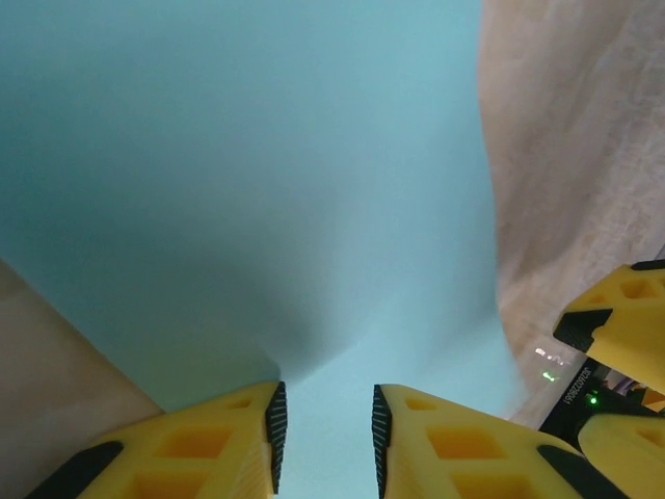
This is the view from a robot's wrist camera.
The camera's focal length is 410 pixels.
real distance the surface at [466, 57] to the surface at [291, 271] - 6.7 centimetres
measured distance the surface at [344, 210] to the surface at [205, 374] - 4.3 centimetres
deeper of the surface at [621, 100] and the surface at [205, 374] - the surface at [621, 100]
range the surface at [621, 100] to the surface at [280, 182] - 19.1 centimetres
lens-to-surface at [466, 57] distance - 9.8 centimetres
camera range to the surface at [399, 482] - 7.3 centimetres
the surface at [344, 210] distance from viewpoint - 8.7 centimetres
measured depth of the surface at [291, 271] - 8.3 centimetres
